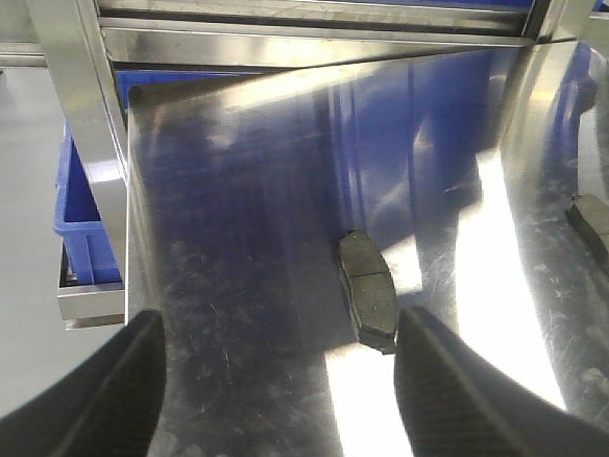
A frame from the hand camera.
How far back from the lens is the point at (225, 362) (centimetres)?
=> ~36.3 cm
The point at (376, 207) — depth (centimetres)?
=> ~48.0 cm
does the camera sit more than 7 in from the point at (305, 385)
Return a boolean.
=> true
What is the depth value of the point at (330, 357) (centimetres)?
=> ~36.9 cm
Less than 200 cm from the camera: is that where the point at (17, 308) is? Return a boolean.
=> true
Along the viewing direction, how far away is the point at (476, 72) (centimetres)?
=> ~66.5 cm
